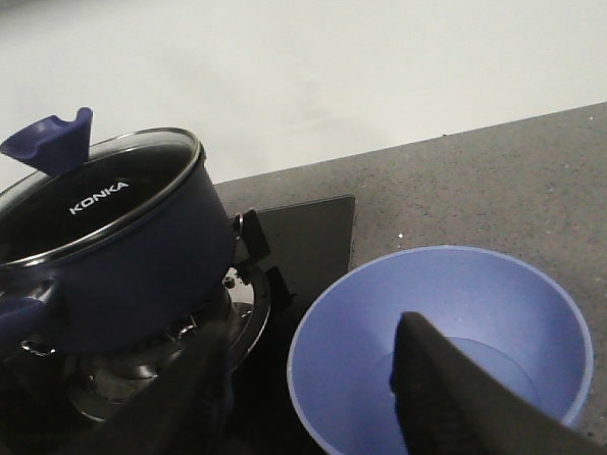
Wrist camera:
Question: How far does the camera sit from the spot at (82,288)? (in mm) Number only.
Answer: 305

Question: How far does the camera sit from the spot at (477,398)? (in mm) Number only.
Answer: 78

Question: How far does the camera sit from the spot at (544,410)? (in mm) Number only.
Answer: 260

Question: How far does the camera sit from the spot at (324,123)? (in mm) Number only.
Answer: 602

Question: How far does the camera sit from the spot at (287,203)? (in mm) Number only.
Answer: 568

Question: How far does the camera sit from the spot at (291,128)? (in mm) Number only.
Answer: 607

